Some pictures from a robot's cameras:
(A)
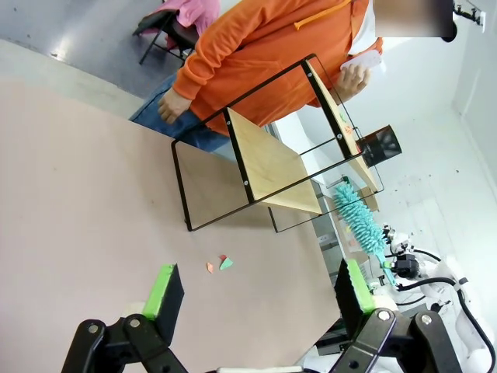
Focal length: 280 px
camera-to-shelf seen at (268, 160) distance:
24 in
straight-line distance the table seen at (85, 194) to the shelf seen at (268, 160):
15 in
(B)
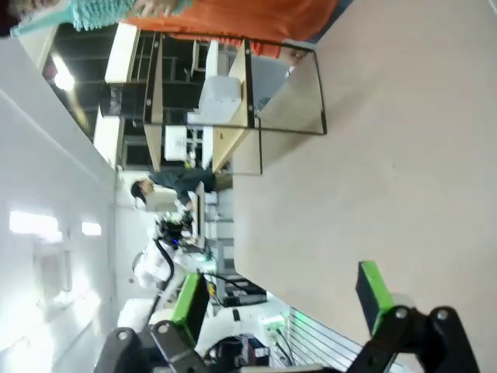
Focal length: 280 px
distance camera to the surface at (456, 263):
10 in
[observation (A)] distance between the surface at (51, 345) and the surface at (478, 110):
160 in
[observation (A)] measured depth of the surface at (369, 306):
4 in
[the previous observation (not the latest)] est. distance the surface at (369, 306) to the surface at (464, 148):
166 in
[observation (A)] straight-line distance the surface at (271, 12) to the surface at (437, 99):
145 in
